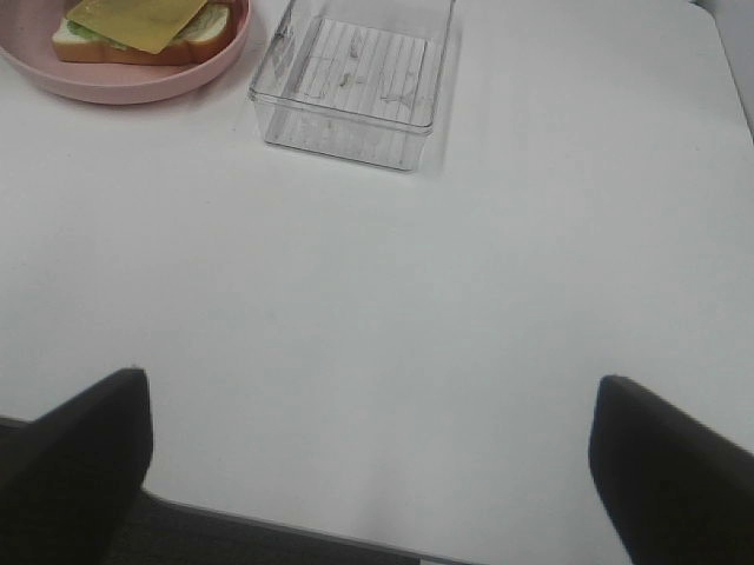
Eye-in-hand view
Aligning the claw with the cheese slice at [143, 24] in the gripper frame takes 18 centimeters left and 8 centimeters up.
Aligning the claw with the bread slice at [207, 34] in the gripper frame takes 13 centimeters left and 7 centimeters up.
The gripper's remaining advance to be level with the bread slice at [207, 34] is 41 centimeters.
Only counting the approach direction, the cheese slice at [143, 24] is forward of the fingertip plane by 41 centimeters.
